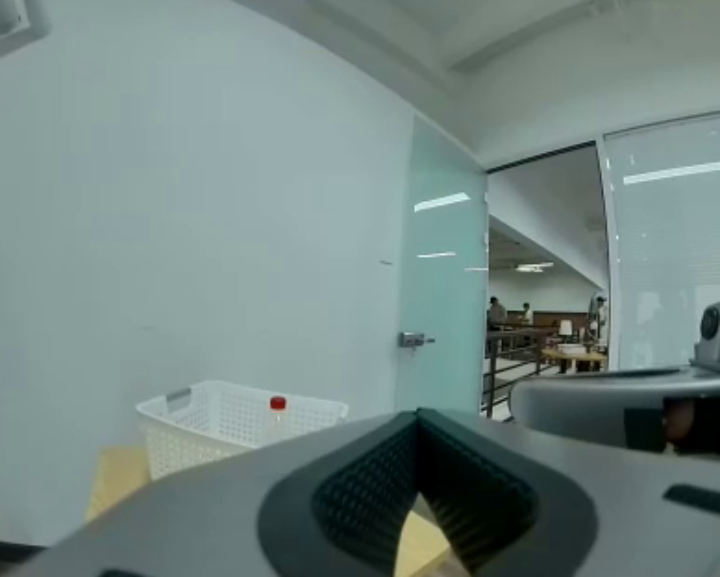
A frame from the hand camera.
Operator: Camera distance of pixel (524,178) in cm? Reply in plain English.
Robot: 277.0 cm or so.
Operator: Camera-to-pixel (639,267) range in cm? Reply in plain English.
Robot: Roughly 113.5 cm from the viewpoint.
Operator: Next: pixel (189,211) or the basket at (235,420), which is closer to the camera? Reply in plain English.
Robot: Closer: the basket at (235,420)
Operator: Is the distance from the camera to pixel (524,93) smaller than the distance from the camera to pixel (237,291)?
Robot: no
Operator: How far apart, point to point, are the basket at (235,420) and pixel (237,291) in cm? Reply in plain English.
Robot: Close to 57.0 cm.
